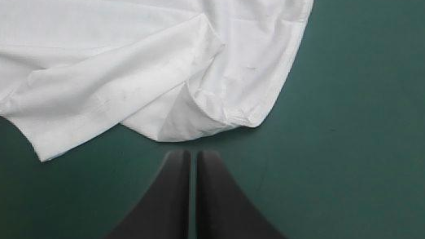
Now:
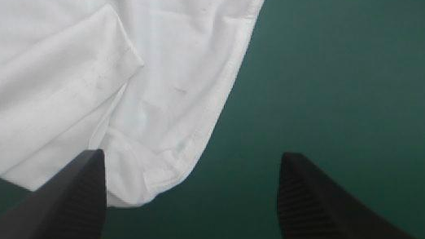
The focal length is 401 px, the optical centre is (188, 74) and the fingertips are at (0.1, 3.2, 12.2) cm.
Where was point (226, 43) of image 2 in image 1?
[284, 37]
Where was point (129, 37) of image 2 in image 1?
[215, 31]
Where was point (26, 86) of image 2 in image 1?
[146, 59]
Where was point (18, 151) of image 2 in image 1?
[138, 100]
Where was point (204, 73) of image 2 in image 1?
[268, 58]
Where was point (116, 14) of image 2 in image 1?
[207, 19]
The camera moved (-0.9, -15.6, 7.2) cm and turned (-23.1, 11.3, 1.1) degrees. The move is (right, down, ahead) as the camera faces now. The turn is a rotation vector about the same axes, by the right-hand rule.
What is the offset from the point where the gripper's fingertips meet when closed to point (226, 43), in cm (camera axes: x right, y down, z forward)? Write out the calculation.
Same point in image 1: (284, 37)
Lens distortion: small
With the camera's turn undone = (284, 37) rotated by (23.1, -11.3, -1.1) degrees = (207, -141)
Parallax in y = -141 - 43 = -184 px
Pixels from centre = -141 - 74 = -215 px
Depth = (focal length · move down - pixels from centre · move ahead) / parallax = (401 · (-15.6) - (-215) · 7.2) / (-184) = (-6255.6 - (-1548)) / (-184) = -4707.6 / (-184) = 25.6 cm
Right of the camera = (x - centre x) · depth / focal length = (226 - 188) · 25.6 / 401 = 2.4 cm
Down from the camera = (y - centre y) · depth / focal length = (43 - 74) · 25.6 / 401 = -2.0 cm
From the fingertips = (right, down, depth) - fingertips = (2.4, -2.0, 25.6) - (0.1, 3.2, 12.2) = (2.3, -5.2, 13.4) cm
Between the fingers? no
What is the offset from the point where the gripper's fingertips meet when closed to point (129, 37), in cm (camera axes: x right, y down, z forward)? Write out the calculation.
Same point in image 1: (215, 31)
Lens distortion: small
With the camera's turn undone = (215, 31) rotated by (23.1, -11.3, -1.1) degrees = (130, -152)
Parallax in y = -152 - 37 = -189 px
Pixels from centre = -152 - 74 = -226 px
Depth = (focal length · move down - pixels from centre · move ahead) / parallax = (401 · (-15.6) - (-226) · 7.2) / (-189) = (-6255.6 - (-1627.2)) / (-189) = -4628.4 / (-189) = 24.5 cm
Right of the camera = (x - centre x) · depth / focal length = (129 - 188) · 24.5 / 401 = -3.6 cm
Down from the camera = (y - centre y) · depth / focal length = (37 - 74) · 24.5 / 401 = -2.3 cm
From the fingertips = (right, down, depth) - fingertips = (-3.6, -2.3, 24.5) - (0.1, 3.2, 12.2) = (-3.7, -5.5, 12.3) cm
Between the fingers? no
